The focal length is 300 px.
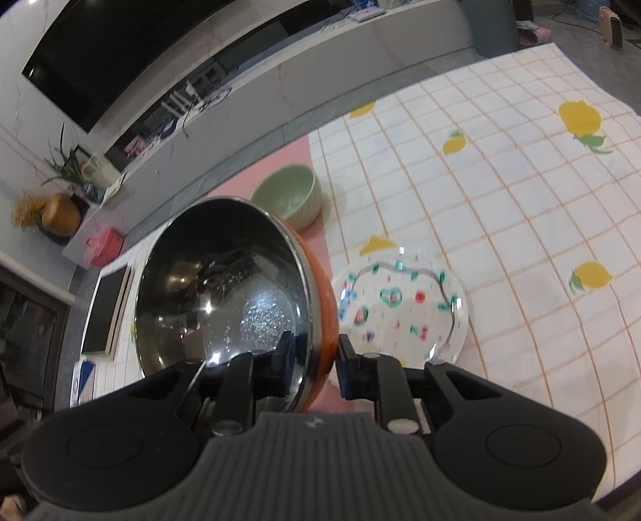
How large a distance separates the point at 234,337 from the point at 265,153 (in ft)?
4.376

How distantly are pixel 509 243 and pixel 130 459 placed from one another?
0.311 m

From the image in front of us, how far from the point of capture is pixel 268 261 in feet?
0.521

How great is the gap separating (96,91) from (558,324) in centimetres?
198.7

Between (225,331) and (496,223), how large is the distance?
0.881 ft

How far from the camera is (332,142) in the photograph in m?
0.450

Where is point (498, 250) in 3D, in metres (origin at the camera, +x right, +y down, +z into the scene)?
(0.176, -0.019, 0.251)

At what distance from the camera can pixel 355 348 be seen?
27.2cm

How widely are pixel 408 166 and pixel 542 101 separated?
0.249 meters

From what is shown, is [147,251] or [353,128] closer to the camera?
[353,128]

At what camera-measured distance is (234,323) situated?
163 millimetres

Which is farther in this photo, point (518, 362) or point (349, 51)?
point (349, 51)

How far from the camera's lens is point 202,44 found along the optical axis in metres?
1.163

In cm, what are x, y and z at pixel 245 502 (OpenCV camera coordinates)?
(-1.1, 3.6, 3.6)

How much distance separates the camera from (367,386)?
9.1cm

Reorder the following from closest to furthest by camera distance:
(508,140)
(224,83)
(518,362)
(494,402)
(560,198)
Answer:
1. (494,402)
2. (518,362)
3. (560,198)
4. (508,140)
5. (224,83)

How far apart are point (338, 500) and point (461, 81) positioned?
0.541 meters

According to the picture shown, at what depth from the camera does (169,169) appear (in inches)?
58.66

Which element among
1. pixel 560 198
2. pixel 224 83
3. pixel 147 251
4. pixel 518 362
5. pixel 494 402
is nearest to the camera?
pixel 494 402

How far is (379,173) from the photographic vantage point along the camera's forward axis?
0.370 metres

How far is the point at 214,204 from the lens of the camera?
0.147 meters

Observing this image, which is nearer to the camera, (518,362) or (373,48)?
(518,362)

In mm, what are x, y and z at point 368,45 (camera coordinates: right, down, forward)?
(242, -1037, 1092)
